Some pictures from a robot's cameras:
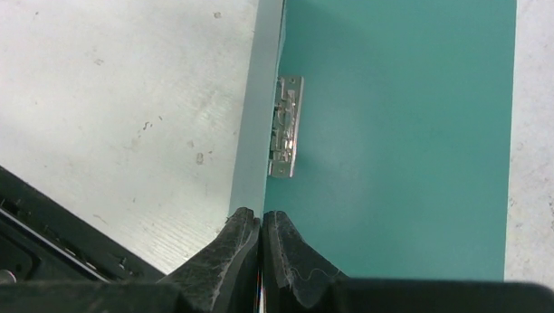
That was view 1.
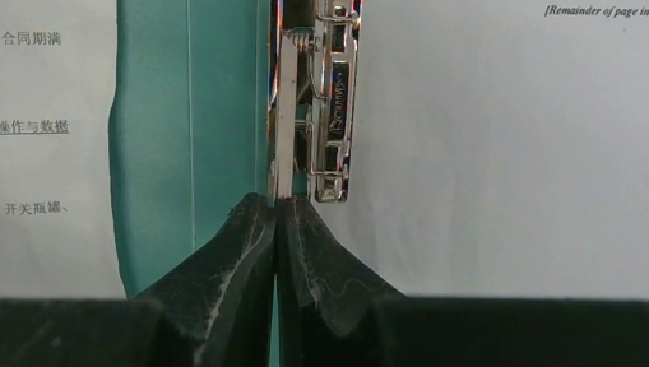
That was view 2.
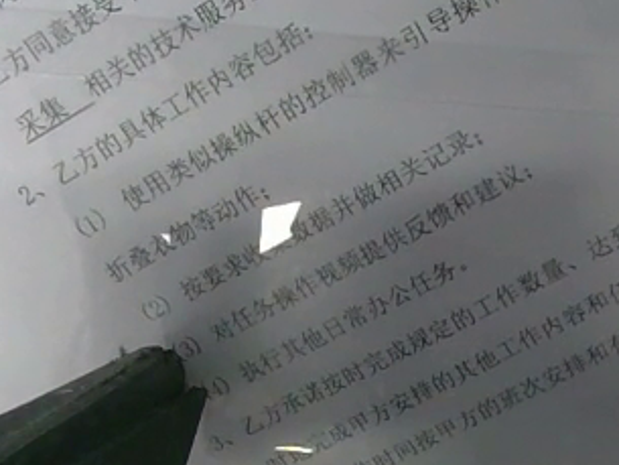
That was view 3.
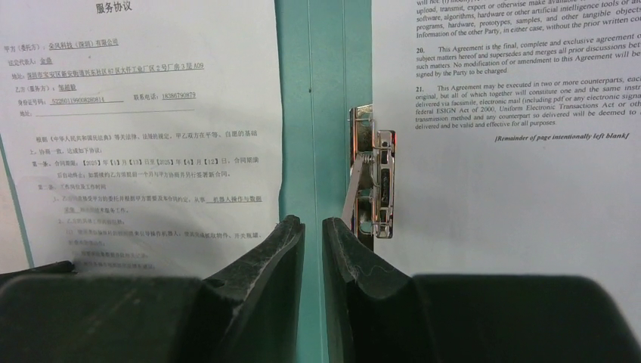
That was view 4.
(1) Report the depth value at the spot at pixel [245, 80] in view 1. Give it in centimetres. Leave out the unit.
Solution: 38
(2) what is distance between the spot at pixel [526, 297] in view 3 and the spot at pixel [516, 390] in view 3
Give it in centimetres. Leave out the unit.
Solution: 2
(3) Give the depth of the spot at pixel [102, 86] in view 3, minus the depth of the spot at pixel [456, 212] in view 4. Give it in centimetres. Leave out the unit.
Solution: -7
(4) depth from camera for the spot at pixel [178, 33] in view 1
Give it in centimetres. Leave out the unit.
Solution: 39
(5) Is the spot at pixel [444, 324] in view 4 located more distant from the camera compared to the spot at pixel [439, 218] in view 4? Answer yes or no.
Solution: no
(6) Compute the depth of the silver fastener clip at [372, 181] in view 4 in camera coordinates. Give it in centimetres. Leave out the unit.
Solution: 21
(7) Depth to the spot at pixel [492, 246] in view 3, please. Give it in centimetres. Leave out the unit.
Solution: 14
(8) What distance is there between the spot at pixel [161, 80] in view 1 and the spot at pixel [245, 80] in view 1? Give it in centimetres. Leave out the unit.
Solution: 8
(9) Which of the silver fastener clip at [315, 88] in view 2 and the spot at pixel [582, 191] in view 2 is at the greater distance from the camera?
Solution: spot at pixel [582, 191] in view 2
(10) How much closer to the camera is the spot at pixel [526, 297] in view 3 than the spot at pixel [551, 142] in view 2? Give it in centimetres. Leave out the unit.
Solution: 5
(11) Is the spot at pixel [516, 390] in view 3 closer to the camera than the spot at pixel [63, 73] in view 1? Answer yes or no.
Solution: yes
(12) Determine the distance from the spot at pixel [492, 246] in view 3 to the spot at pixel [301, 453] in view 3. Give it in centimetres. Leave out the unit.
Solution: 5
